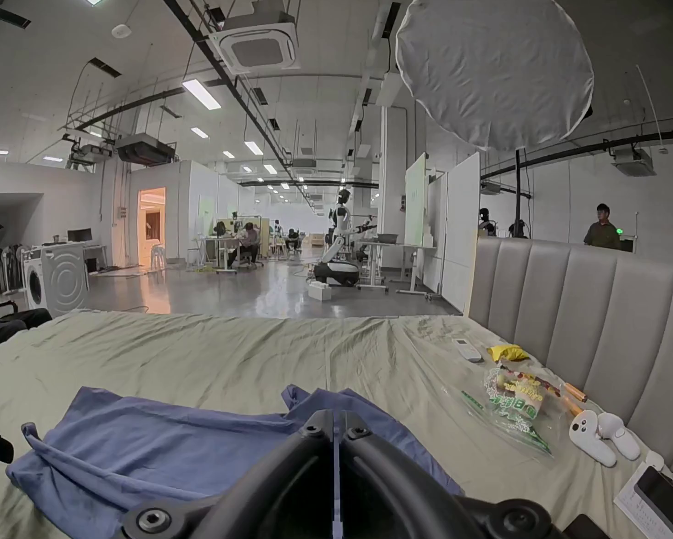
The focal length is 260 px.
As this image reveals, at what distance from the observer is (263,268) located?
565.6cm

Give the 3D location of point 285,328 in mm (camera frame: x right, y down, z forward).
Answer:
(-174, 197, 850)

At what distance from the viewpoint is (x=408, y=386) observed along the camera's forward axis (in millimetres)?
514

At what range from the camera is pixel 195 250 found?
6.184m

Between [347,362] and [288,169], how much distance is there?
718.1cm

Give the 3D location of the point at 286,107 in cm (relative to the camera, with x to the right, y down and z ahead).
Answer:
(-129.6, -430.2, 601.9)

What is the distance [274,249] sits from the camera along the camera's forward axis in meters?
6.692

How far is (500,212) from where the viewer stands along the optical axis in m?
6.888

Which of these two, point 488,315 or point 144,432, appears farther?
point 488,315

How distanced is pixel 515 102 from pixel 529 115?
78 millimetres

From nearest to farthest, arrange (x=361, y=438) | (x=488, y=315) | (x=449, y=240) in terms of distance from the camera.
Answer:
(x=361, y=438), (x=488, y=315), (x=449, y=240)

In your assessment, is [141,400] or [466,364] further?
[466,364]

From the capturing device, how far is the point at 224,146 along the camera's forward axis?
6.586m

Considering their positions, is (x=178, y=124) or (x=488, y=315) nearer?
(x=488, y=315)

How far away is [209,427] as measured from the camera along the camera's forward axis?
0.348m

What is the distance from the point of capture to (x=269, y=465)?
6.0cm

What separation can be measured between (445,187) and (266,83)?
4924 mm

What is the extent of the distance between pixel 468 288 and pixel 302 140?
7317mm

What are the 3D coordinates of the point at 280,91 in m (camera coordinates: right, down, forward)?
(-1.357, -4.435, 5.449)

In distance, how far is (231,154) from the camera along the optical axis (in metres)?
6.789

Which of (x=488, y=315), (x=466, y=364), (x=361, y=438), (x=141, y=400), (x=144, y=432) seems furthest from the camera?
(x=488, y=315)

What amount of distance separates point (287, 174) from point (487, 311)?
7.119m

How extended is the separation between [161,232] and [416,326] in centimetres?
737.7
